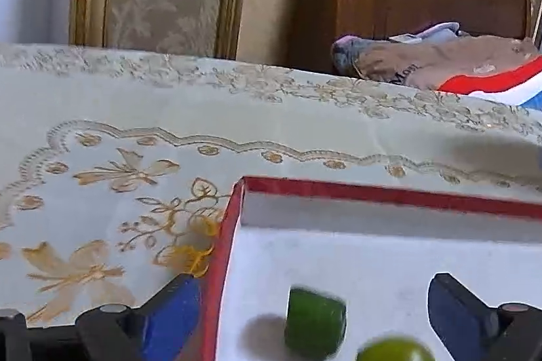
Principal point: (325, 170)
**quick one: x, y, z of the green chunk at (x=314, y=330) from the camera in inches? axes x right, y down, z forward.**
(0.0, 2.8, 8.1)

